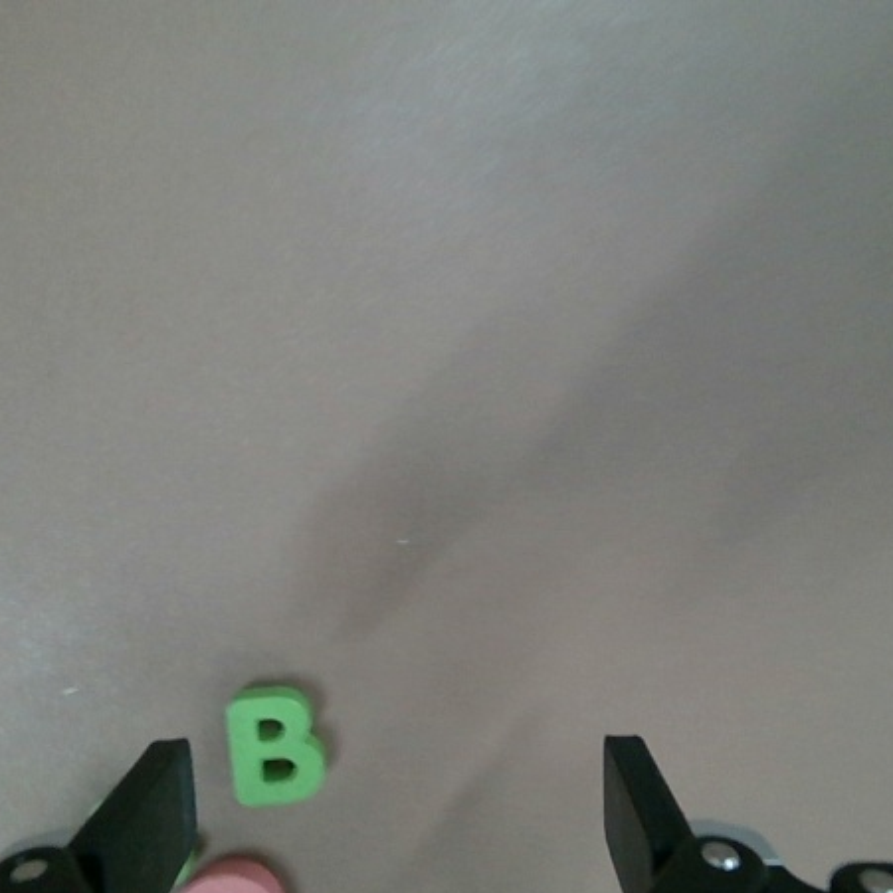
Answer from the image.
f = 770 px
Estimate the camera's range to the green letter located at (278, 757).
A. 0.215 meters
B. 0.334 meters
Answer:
A
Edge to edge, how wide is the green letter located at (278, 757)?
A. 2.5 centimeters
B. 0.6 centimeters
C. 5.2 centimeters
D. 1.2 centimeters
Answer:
A
